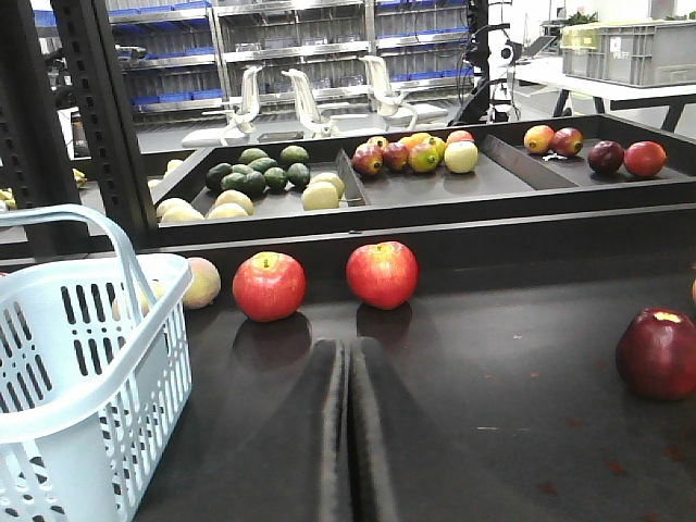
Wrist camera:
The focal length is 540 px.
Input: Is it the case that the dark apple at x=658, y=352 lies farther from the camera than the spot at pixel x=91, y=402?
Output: Yes
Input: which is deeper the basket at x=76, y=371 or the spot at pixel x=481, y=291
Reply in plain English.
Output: the spot at pixel x=481, y=291
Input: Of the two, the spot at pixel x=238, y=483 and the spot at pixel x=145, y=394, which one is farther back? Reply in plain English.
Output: The spot at pixel x=145, y=394 sits farther back.
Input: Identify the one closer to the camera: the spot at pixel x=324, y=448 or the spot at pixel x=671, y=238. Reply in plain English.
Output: The spot at pixel x=324, y=448, by the look of it.
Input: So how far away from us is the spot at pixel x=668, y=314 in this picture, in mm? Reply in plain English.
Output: Estimated at 509 millimeters.
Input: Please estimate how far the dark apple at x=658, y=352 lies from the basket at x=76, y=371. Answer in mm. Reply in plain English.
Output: roughly 597 millimeters
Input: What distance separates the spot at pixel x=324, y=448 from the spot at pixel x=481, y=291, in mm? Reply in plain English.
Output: Straight line: 716 millimeters.
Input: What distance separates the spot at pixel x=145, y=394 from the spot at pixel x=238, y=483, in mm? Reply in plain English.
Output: Roughly 420 millimeters in a straight line.
